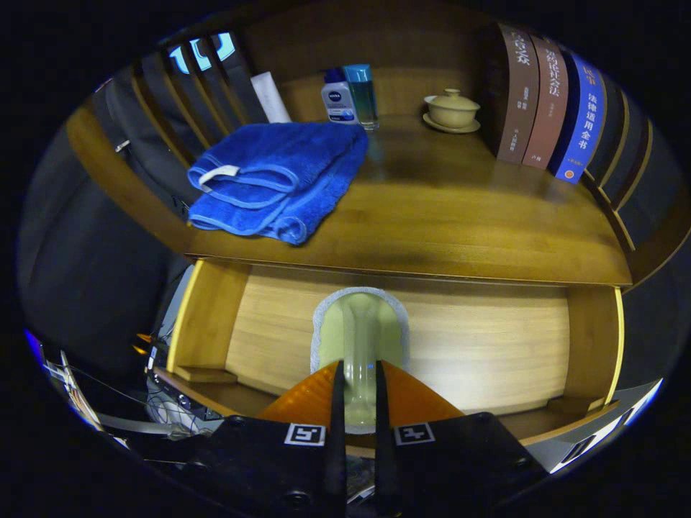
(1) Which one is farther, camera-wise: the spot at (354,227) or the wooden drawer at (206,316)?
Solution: the wooden drawer at (206,316)
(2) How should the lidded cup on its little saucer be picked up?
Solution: Gently, keeping it upright with the lid on
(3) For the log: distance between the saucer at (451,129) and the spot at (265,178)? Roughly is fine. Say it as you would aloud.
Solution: two hundred sixty-eight millimetres
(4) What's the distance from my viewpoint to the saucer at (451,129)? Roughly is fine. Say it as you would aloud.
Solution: two hundred sixty-six millimetres
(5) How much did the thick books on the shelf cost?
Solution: Can't tell from the photo
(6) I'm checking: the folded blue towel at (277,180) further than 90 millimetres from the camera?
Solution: yes
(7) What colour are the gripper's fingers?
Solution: Orange and black
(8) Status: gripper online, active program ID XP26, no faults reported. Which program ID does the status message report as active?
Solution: XP26
